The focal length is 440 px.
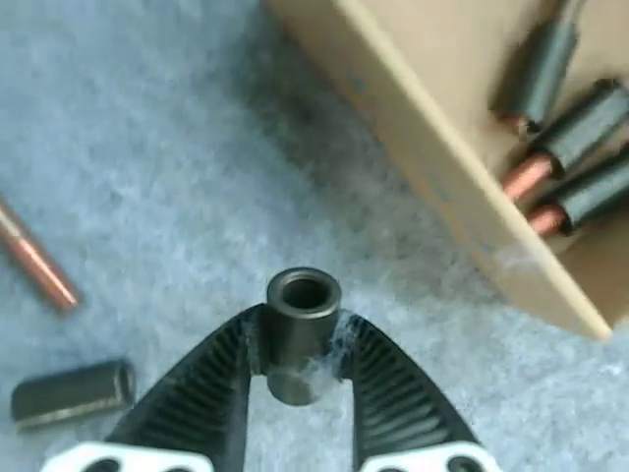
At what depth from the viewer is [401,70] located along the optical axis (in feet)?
0.39

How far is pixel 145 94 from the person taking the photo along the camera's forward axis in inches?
6.05

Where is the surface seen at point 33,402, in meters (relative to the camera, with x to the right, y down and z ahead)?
(-0.095, 0.054, 0.144)

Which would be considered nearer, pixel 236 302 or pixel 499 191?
pixel 499 191

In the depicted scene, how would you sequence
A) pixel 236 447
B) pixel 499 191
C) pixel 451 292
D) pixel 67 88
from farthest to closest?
pixel 451 292, pixel 67 88, pixel 499 191, pixel 236 447

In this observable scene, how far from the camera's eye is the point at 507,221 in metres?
0.12

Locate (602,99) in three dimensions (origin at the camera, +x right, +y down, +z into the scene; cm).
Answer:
(9.8, -4.9, 15.8)

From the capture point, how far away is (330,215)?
0.17 meters

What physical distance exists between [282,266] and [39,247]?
0.266ft

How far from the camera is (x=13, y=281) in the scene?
153 millimetres

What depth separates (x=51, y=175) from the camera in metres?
0.15

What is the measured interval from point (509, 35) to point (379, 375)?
137 millimetres

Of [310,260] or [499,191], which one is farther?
[310,260]

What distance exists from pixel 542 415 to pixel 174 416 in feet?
0.53

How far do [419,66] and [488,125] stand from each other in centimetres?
3.5

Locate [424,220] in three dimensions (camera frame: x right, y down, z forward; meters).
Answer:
(0.038, -0.006, 0.172)

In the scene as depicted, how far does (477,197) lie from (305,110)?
0.229ft

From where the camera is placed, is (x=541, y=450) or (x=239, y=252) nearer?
(x=239, y=252)

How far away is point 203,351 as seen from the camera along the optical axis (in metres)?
0.10

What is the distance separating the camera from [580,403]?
0.19 metres

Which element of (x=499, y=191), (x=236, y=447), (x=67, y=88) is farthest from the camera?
(x=67, y=88)

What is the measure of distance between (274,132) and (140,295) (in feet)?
0.25

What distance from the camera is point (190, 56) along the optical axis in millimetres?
155
